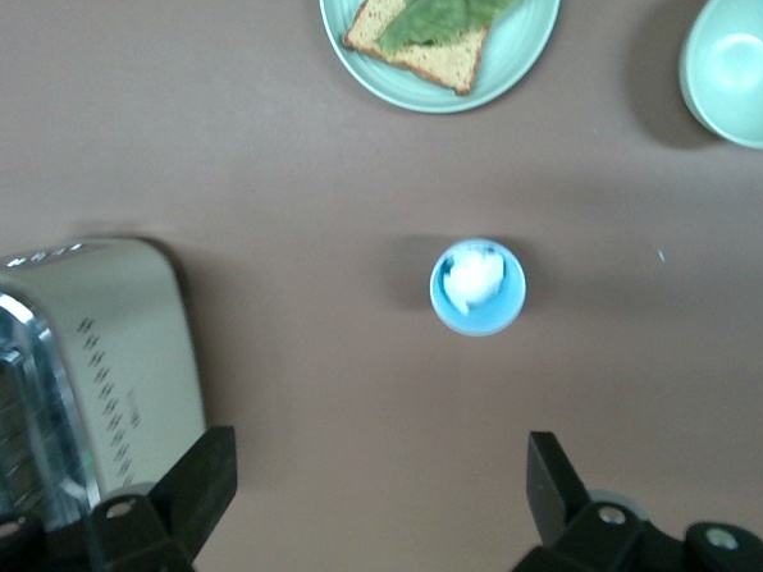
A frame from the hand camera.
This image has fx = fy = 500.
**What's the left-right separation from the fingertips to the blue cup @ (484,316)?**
0.072 metres to the right.

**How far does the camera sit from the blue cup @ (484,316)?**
0.436 metres.

